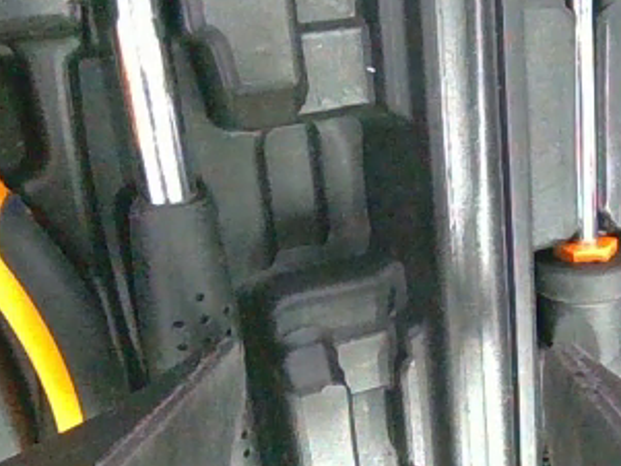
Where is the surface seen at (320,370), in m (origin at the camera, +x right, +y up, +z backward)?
(0.002, -0.027, -0.159)

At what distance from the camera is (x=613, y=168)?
0.550 feet

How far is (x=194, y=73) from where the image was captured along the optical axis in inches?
5.80

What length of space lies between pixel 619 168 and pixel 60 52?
11.3 cm

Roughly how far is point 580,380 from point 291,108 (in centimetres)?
6.9

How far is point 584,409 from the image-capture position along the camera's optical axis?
0.113m

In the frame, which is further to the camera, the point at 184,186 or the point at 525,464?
the point at 525,464

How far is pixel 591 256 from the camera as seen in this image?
17.0 cm

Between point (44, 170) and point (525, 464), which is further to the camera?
point (525, 464)

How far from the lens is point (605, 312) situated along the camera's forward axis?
16.9 cm

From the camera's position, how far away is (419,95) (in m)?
0.145

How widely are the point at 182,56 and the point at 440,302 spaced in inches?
2.59

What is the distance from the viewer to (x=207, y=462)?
0.126 m

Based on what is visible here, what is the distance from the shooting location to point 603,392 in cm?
11.0

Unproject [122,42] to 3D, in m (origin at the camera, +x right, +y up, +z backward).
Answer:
(-0.030, 0.031, -0.137)

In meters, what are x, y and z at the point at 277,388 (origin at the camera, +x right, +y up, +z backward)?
(-0.006, -0.031, -0.159)

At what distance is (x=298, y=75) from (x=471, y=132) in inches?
1.33

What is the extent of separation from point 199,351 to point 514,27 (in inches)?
3.23

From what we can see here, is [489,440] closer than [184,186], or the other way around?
[184,186]

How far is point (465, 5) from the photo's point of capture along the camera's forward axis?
141mm
